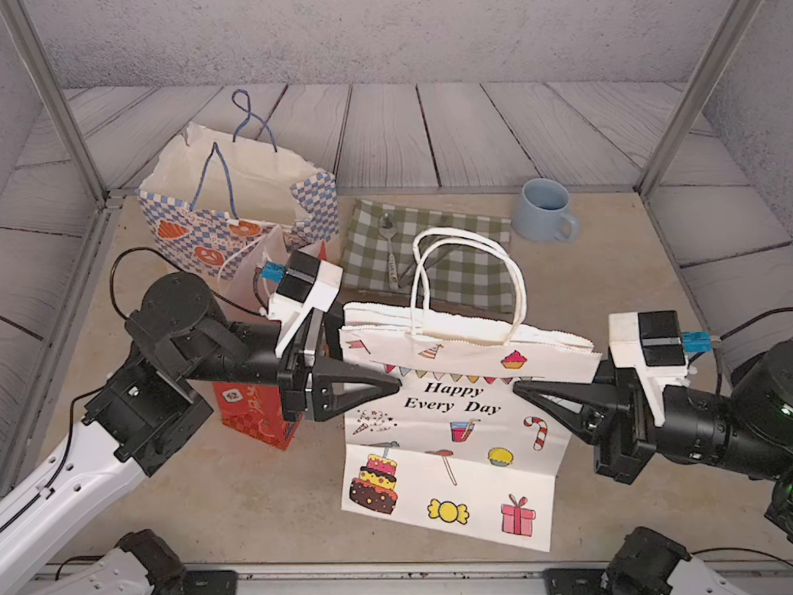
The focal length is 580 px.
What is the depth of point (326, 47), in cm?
102.5
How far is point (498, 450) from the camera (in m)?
0.567
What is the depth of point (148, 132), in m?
1.166
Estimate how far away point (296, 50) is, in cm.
103.0
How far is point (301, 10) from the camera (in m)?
0.976
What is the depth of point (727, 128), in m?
1.017
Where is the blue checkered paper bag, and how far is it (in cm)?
(204, 193), 85.1 cm
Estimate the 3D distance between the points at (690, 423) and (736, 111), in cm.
76.9
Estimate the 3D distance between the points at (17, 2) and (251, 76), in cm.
39.2
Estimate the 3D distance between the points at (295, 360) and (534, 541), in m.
0.305
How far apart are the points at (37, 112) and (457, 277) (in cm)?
83.3
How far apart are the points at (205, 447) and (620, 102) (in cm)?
97.2
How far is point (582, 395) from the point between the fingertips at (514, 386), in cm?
5.7
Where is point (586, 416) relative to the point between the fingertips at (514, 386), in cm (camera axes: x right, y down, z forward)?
5.4, 2.0, -2.0
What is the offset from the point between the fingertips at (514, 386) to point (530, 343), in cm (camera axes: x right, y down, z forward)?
-0.1, -4.6, -4.4
